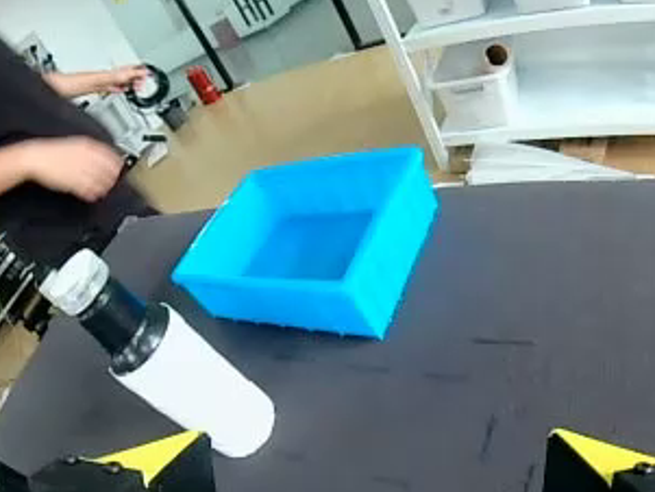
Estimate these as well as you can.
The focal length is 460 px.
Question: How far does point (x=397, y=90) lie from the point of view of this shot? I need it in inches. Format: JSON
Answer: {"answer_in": 103.8}

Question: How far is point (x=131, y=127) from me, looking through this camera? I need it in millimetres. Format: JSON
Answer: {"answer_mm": 4311}

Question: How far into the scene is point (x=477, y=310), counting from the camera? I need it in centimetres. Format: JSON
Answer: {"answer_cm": 33.6}

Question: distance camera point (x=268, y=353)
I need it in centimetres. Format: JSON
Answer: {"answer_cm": 41.7}

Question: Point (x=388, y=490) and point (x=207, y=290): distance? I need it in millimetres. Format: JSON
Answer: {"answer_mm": 263}

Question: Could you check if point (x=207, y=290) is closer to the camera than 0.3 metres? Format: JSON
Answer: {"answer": false}

